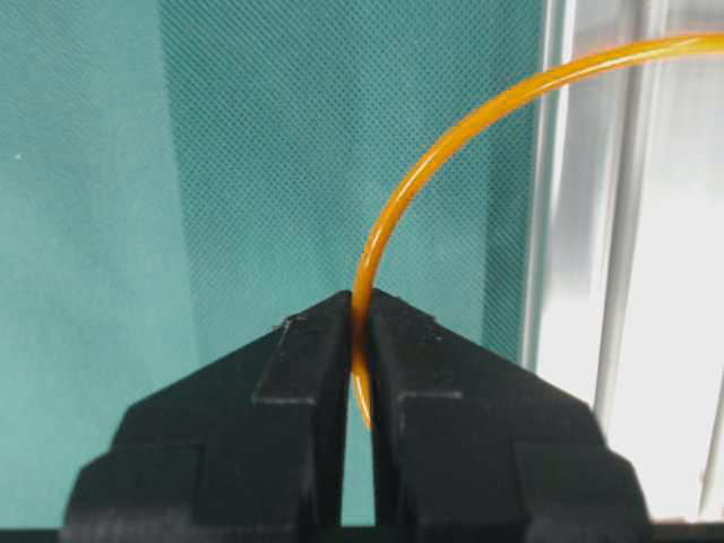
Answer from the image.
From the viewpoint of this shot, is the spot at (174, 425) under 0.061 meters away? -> Nope.
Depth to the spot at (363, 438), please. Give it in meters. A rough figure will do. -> 0.23
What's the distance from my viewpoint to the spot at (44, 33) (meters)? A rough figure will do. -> 0.19
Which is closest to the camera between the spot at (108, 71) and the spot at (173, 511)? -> spot at (173, 511)
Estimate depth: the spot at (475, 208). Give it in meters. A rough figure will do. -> 0.20
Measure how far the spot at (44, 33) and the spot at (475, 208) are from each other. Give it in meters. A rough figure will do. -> 0.12
